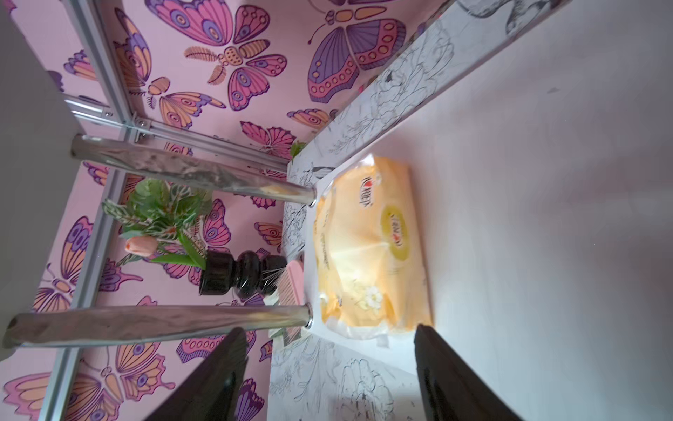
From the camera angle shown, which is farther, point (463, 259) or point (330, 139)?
point (330, 139)

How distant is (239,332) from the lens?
90 millimetres

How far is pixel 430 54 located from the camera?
0.298 meters

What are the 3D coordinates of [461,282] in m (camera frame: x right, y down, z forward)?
(0.087, 0.047, 0.156)

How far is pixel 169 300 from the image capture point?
565mm

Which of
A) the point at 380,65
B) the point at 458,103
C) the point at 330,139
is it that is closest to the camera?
the point at 458,103

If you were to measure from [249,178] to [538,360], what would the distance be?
1.029 ft

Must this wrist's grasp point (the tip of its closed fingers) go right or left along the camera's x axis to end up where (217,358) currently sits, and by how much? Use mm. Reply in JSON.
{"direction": "left", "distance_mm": 37}

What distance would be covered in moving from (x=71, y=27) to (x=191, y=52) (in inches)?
6.91

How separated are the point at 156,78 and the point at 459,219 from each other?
0.587 meters

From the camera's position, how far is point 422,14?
1.082 ft

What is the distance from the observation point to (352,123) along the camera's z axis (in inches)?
17.08

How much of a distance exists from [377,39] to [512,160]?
1.038 ft

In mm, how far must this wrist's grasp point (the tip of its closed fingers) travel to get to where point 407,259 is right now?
93

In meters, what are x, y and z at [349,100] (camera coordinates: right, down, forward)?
(0.040, -0.207, 0.495)

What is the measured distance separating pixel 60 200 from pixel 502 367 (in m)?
0.380

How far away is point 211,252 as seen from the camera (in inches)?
20.73

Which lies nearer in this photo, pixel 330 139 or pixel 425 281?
pixel 425 281

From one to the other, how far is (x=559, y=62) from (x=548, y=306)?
122mm

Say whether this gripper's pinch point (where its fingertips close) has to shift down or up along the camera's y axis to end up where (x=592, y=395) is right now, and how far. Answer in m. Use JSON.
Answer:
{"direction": "down", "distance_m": 0.025}

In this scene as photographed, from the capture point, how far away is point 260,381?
631 mm

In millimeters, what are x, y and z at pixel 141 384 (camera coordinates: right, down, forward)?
(-410, 360, 512)

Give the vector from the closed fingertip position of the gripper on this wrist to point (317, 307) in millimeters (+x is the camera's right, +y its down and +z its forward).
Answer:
(-19, 74, 218)

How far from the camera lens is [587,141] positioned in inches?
4.51

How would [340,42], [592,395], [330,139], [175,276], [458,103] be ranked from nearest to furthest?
1. [592,395]
2. [458,103]
3. [340,42]
4. [330,139]
5. [175,276]

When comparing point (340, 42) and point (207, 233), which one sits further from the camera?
point (207, 233)

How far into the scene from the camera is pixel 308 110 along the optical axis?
21.25 inches
